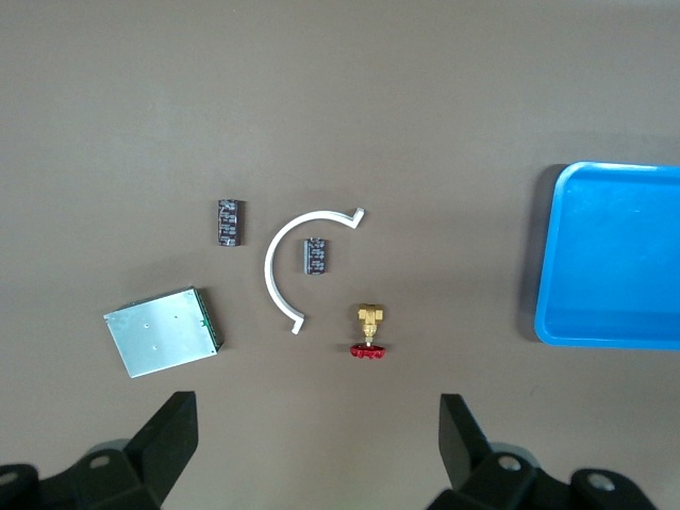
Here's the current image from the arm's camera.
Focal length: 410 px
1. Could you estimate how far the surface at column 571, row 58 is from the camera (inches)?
21.8
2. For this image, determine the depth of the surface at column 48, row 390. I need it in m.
0.617
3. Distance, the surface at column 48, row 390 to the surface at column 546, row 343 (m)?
0.744
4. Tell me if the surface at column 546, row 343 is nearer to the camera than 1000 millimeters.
yep
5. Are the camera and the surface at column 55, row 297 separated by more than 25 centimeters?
yep
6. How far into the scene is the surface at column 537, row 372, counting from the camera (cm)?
63.5
